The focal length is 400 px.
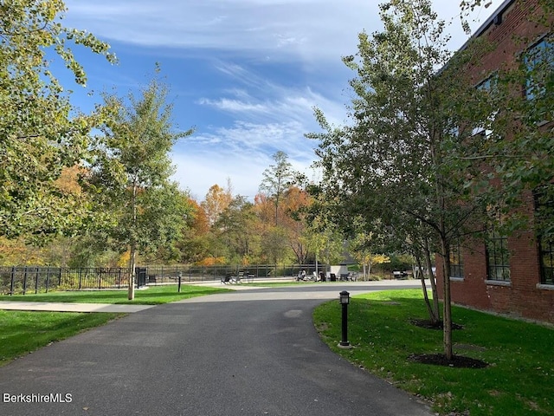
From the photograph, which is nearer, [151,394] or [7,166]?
[151,394]

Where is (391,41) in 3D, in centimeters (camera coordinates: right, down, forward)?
(240, -349, 835)

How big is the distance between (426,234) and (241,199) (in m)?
41.2

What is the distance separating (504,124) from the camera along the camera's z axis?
5.32 metres

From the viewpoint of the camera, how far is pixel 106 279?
2538 centimetres

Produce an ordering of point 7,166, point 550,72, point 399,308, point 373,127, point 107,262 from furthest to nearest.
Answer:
point 107,262
point 399,308
point 373,127
point 7,166
point 550,72

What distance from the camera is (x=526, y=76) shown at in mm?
5121

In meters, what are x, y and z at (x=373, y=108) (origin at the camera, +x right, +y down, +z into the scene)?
(2.15, -2.20, 8.88)

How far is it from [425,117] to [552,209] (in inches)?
116

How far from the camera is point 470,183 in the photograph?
12.1 ft

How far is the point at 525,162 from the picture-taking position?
3523mm

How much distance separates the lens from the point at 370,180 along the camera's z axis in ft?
27.4

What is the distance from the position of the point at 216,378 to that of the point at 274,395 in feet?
3.59

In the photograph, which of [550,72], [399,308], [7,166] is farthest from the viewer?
[399,308]

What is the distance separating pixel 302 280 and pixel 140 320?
2386 centimetres

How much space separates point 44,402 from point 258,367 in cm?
299

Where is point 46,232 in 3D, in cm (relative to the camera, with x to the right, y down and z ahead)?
(-447, 48, 773)

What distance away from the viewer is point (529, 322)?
36.5 ft

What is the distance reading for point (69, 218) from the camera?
7594mm

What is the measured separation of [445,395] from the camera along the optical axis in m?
5.17

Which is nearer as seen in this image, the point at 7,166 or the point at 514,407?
the point at 514,407

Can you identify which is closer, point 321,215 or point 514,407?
point 514,407

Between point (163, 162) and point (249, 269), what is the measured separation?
21.7 meters
